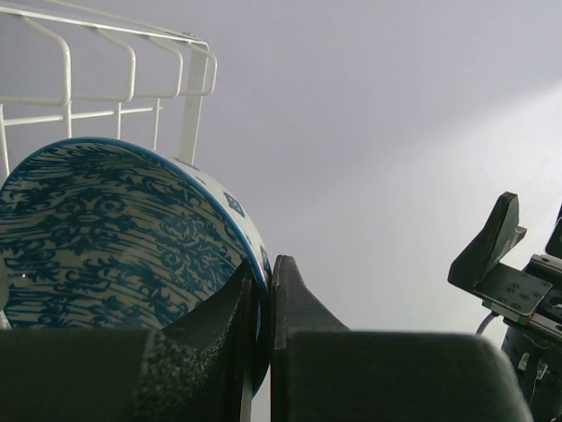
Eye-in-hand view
Q: I want to know how far the spot at pixel (542, 24) is from the camera. Measure in centimeters. Digits only.
A: 60.7
Q: The spot at pixel (405, 305) — depth, in centimeters? Digits only.
A: 65.4
Q: Along the viewing direction, how far away is the spot at pixel (231, 323), in centimeters? Digits only.
A: 8.0
Q: Now find how far the spot at pixel (225, 175) is from the spot at pixel (231, 323). Measure in centimeters. Digits only.
A: 44.8
Q: For my depth test, please say which of the spot at pixel (137, 134) and the spot at pixel (275, 312) is the farther object.
A: spot at pixel (137, 134)
